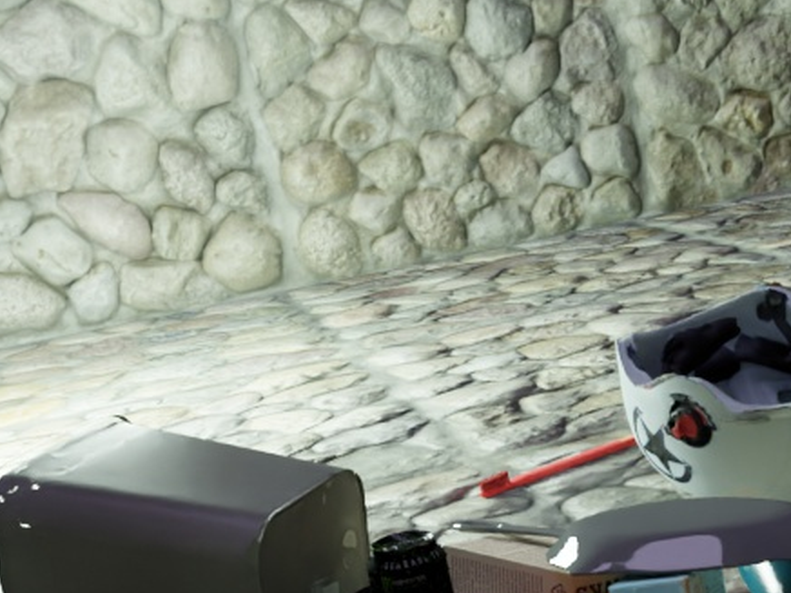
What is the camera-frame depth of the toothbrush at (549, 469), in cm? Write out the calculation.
Edges: (477, 491), (634, 440)
Physical size across the view ≈ 16.4 cm
Size in the image = √((634 − 477)² + (491 − 440)²) = 165 px
Focal length ≈ 1660 px
Depth = focal length × physical size / size in the image = 1660 × 16.4 / 165 = 165.0 cm
